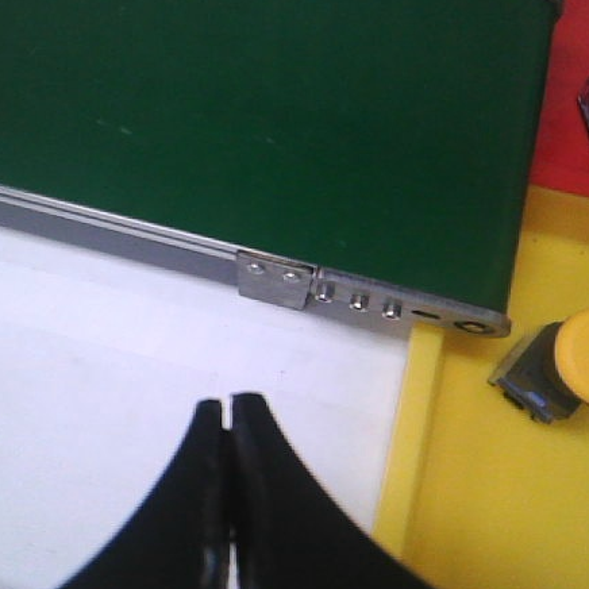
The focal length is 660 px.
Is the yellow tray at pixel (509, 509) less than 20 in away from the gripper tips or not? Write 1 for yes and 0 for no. 1
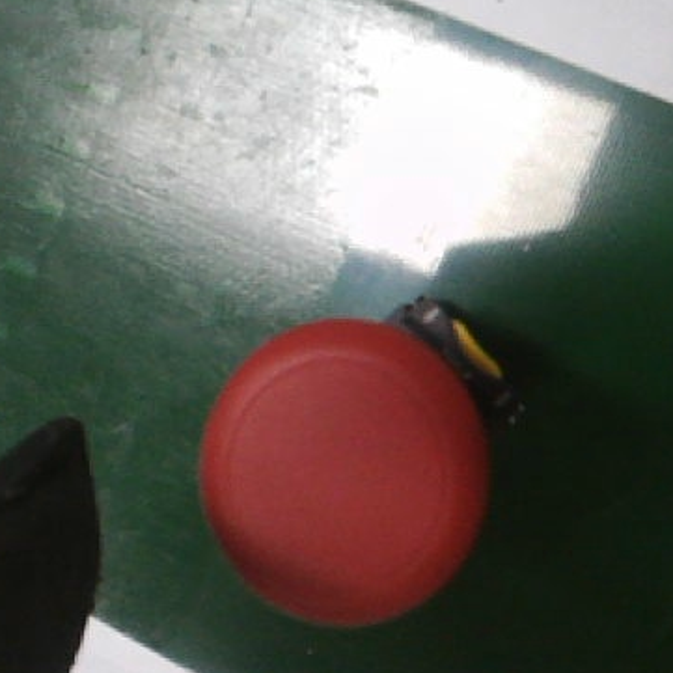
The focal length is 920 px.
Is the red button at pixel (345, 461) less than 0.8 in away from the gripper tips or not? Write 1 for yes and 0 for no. 1
